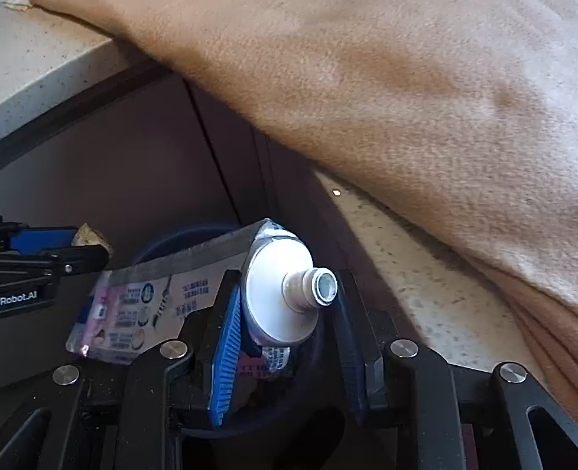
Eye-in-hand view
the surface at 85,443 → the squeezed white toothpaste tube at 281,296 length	0.072m
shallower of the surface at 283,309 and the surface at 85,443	The surface at 85,443
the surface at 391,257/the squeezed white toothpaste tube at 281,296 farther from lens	The surface at 391,257
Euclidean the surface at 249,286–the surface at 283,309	0.013m
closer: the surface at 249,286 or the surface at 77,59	The surface at 249,286
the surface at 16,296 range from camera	0.135m
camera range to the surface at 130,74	0.253m
